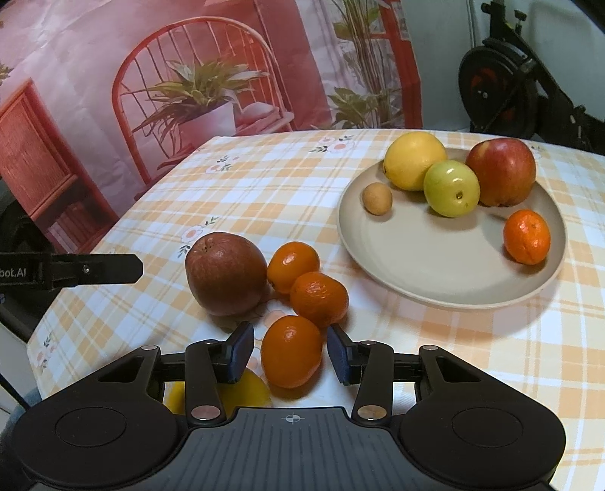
Query: Determine whether pixel (377, 182) or pixel (356, 98) is closer to the camera.
Result: pixel (377, 182)
Query: From where this photo was taken, how far away is pixel (514, 200)? (in m)
Result: 0.173 m
Query: How far is it from pixel (514, 200) over to pixel (377, 182)? (in m)
Result: 0.124 m
Query: Looking at this photo, what's the depth of pixel (133, 160)? (in m)
Result: 0.565 m
Query: Pixel (339, 51) and pixel (358, 176): which one is nearer to the camera?
Result: pixel (358, 176)
Query: Guess how far pixel (174, 306) is from the lens. (in m)
Result: 0.247 m
